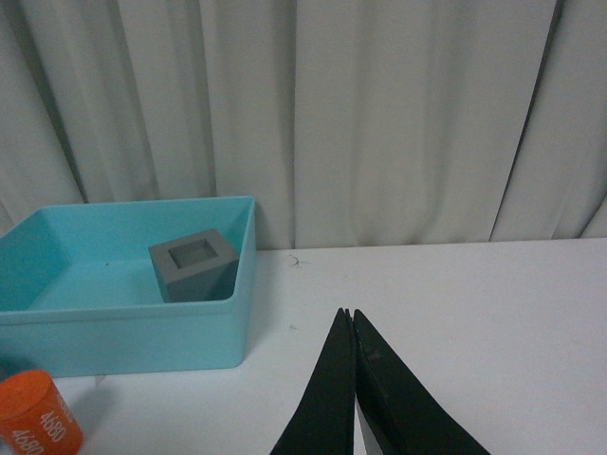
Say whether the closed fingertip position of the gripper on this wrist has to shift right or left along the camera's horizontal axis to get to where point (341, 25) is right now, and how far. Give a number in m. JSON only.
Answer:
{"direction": "right", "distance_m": 0.036}

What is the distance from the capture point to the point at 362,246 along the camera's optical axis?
62.3cm

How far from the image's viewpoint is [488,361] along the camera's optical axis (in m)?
0.423

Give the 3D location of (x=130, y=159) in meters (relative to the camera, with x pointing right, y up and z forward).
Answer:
(-0.244, 0.102, 0.529)

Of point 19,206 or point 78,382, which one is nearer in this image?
point 78,382

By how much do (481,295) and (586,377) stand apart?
146 millimetres

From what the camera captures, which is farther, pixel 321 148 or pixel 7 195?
pixel 7 195

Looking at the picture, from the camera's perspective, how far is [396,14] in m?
0.444

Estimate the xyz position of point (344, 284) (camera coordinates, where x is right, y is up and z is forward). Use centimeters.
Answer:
(5.8, -7.5, 53.8)

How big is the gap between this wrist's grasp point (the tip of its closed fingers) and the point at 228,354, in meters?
0.334

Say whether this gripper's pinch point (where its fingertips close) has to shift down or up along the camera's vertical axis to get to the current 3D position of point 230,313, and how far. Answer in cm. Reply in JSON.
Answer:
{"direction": "down", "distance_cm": 5.7}

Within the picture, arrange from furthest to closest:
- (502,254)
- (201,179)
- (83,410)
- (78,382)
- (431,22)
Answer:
1. (502,254)
2. (201,179)
3. (431,22)
4. (78,382)
5. (83,410)

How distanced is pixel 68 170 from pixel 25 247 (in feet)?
0.404

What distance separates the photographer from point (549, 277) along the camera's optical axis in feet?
1.789

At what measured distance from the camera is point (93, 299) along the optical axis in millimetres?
524

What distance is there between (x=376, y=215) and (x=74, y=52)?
1.491ft

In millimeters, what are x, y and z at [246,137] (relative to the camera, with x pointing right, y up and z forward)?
(-78, 127, 511)

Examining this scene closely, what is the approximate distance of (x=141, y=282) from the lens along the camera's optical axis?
21.67 inches

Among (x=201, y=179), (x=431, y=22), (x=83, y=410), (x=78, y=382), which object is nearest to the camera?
(x=83, y=410)

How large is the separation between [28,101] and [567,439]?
2.334 ft

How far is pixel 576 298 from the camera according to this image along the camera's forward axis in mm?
506

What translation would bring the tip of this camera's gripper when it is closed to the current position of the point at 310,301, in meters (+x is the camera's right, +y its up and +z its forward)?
(0.001, -0.072, 0.409)

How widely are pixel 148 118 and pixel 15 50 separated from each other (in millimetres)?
168

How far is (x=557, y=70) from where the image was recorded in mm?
464

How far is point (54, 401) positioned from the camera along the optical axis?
12.18 inches

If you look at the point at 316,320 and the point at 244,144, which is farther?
the point at 244,144

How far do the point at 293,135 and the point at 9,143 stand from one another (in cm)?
38.5
